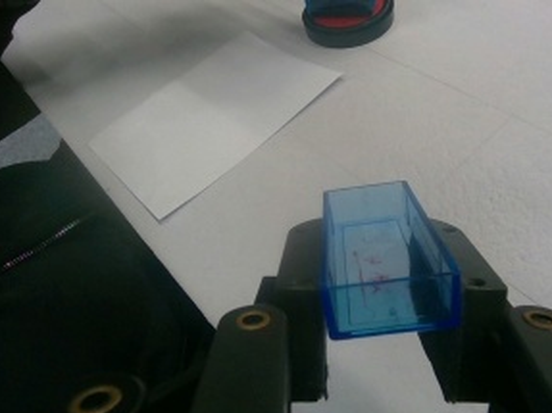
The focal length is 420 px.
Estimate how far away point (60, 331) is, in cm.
21.2
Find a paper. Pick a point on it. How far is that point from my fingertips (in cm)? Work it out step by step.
Where the fingertips would meet: at (367, 254), depth ≈ 11.2 cm
Paper: at (206, 120), depth ≈ 28.3 cm
Ahead = object depth - fingertip depth = 28.3 - 11.2 = 17.1 cm
Right of the fingertips ≈ -9.5 cm
Down from the fingertips ≈ -8.1 cm
Distance = sqrt(ahead^2 + right^2 + down^2) = sqrt(17.1^2 + (-9.5)^2 + (-8.1)^2) = 21.2 cm
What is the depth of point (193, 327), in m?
0.215
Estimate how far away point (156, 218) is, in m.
0.241
